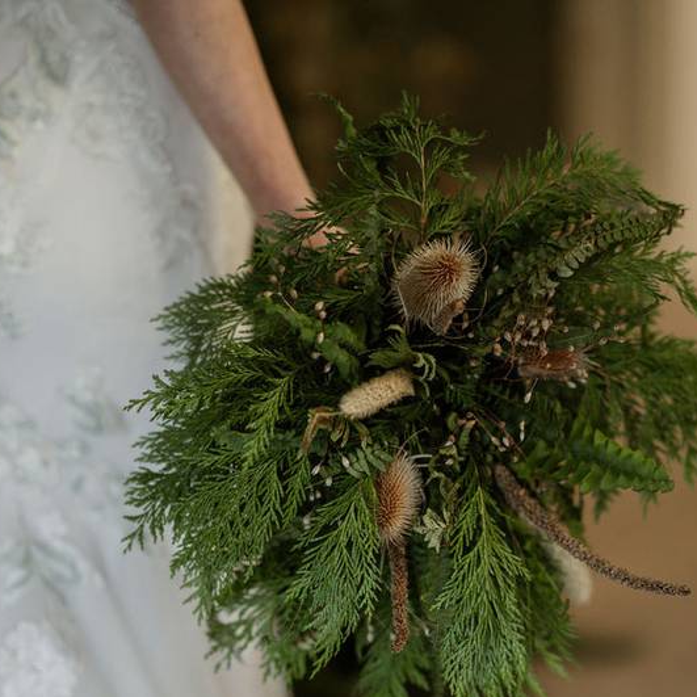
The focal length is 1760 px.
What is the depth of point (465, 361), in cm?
99.9
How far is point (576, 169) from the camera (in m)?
1.013
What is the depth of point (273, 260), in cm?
100.5
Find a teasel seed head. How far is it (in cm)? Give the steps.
Location: (436, 282)
Opposite edges: (414, 320), (461, 239)
Size in pixels = √((461 - 414)² + (320 - 239)²) = 94 px
Real size ≈ 5.1 cm
Distance from the camera = focal length · real size / size in pixels = 1760 · 5.1 / 94 = 95.5 cm
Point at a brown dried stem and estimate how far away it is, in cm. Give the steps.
Location: (571, 541)
Opposite edges: (495, 481), (689, 593)
Size in pixels = √((689 - 495)² + (593 - 481)²) = 224 px
Real size ≈ 12.4 cm
Distance from the camera = focal length · real size / size in pixels = 1760 · 12.4 / 224 = 97.4 cm
